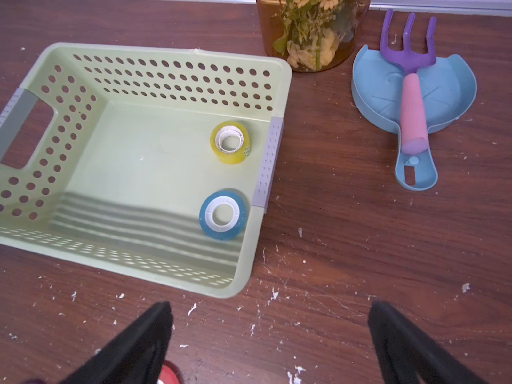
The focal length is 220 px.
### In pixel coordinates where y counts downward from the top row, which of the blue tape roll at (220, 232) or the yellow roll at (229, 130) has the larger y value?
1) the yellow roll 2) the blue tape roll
2) the blue tape roll

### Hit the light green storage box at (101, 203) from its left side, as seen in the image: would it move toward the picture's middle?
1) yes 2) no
1) yes

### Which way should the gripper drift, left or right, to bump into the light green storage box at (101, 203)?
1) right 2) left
2) left

